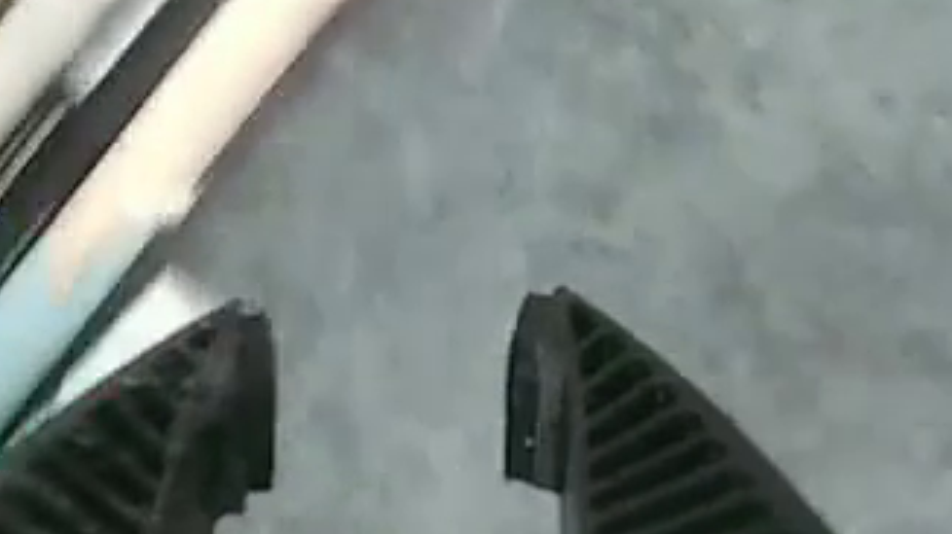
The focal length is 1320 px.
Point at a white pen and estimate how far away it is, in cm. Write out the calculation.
Pixel: (144, 188)
Opposite edges: (94, 172), (163, 225)
Apparent span = √((163 - 94)² + (225 - 172)²) = 87 px
Actual span ≈ 1.2 cm
Depth = focal length · actual span / apparent span = 1320 · 1.2 / 87 = 18.2 cm
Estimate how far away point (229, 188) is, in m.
0.185
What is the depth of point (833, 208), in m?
0.185
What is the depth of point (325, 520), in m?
0.192
